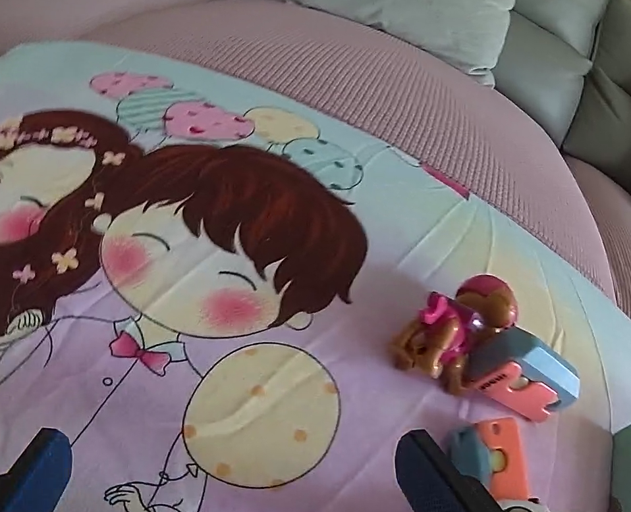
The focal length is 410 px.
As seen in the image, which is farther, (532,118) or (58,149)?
(532,118)

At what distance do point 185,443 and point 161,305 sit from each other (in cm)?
6.3

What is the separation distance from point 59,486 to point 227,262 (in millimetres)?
129

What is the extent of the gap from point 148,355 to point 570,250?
1.404ft

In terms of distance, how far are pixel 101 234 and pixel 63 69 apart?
22.0cm

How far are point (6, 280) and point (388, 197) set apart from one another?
0.237 m

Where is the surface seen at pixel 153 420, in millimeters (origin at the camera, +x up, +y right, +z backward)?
(-62, -60, -135)

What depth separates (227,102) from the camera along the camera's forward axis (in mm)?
302

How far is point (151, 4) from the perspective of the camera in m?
0.558

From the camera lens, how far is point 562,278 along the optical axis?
31.2 cm

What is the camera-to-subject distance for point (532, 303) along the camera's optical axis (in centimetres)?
26.3

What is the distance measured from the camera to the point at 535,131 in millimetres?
644

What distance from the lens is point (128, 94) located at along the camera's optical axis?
27.0 cm

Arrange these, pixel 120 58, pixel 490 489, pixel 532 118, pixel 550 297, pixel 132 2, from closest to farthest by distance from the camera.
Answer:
1. pixel 490 489
2. pixel 550 297
3. pixel 120 58
4. pixel 132 2
5. pixel 532 118

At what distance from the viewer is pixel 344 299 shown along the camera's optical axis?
0.666 feet

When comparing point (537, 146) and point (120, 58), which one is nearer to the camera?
point (120, 58)

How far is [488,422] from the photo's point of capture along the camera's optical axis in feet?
0.547

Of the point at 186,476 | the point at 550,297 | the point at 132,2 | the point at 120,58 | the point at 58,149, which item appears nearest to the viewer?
the point at 186,476

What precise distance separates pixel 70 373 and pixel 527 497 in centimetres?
21.2

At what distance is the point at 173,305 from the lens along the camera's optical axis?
0.555 ft

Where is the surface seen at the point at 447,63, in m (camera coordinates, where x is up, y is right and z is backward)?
(0.355, 0.255, -0.659)

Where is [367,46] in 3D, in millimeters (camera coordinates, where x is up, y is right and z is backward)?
(318, 93, -556)

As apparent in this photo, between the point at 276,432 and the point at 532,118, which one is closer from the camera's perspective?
the point at 276,432
